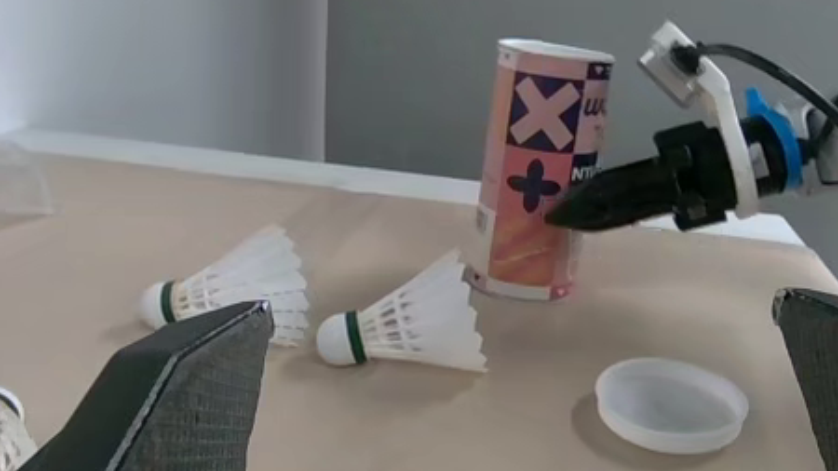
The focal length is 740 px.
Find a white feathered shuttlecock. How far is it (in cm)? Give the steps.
Location: (421, 322)
Edge pixels: (317, 346), (473, 310)
Apparent size = sqrt((473 - 317)**2 + (346 - 310)**2) = 160 px
Real size ~ 7.6 cm
Distance from the camera = focal length * real size / apparent size = 740 * 7.6 / 160 = 35.1 cm
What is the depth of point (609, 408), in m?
0.32
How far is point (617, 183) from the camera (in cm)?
42.0
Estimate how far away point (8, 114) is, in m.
0.69
